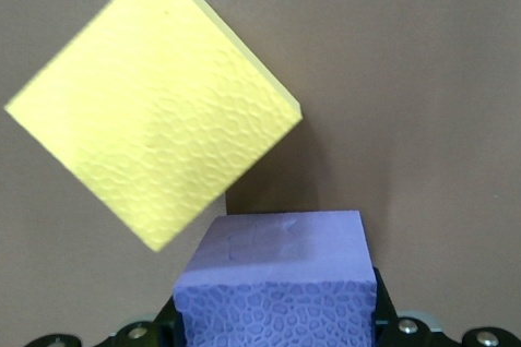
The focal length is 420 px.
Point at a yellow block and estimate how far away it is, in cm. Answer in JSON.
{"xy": [151, 131], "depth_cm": 12.1}
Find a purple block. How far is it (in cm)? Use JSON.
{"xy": [275, 304], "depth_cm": 12.1}
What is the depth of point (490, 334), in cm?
10.5
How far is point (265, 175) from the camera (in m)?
0.189
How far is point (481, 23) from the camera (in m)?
0.182
